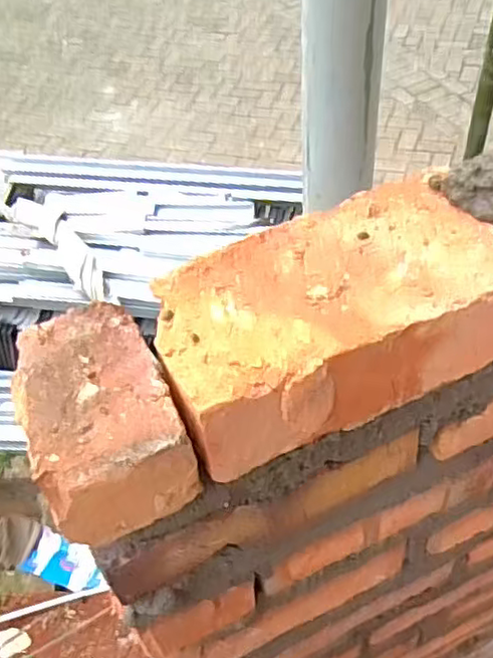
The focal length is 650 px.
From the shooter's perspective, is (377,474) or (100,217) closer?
(377,474)

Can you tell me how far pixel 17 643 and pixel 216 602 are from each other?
6.463 ft

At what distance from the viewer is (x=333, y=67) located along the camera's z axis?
72.23 inches

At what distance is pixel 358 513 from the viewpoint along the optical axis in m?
0.316

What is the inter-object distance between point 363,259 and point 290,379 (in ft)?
0.224

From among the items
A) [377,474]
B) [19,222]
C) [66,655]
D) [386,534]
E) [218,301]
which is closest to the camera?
[218,301]

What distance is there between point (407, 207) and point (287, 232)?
5.2cm

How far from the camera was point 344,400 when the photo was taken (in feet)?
0.778

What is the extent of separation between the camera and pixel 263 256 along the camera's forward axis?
0.267m

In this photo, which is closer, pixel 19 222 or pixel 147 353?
pixel 147 353

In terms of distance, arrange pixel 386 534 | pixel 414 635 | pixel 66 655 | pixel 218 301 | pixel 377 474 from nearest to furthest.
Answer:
pixel 218 301, pixel 377 474, pixel 386 534, pixel 414 635, pixel 66 655

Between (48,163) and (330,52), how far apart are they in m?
1.297

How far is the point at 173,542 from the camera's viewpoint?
259 millimetres

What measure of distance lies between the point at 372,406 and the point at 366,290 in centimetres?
4.4

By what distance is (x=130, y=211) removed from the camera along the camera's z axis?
245.1 centimetres

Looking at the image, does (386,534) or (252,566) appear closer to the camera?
(252,566)

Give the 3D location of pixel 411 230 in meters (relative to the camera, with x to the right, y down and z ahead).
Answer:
(0.067, -0.040, 0.271)

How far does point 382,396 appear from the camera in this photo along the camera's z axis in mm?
247

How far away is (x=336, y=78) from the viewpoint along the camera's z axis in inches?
72.48

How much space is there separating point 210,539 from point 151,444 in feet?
0.273

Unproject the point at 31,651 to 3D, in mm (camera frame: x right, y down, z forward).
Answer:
(-662, 992, 1922)

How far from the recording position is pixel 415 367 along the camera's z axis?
24.6 centimetres

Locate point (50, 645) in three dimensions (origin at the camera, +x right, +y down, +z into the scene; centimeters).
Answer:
(-60.9, 98.2, 194.2)
